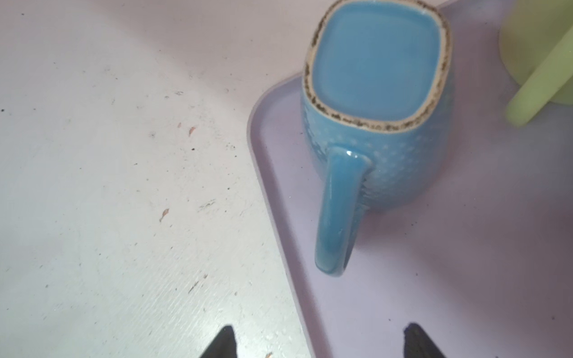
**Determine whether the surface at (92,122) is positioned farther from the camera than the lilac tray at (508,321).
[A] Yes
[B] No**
[A]

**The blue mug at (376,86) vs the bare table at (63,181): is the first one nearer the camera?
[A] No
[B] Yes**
[B]

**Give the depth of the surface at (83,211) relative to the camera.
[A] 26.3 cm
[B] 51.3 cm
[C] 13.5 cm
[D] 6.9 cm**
[A]

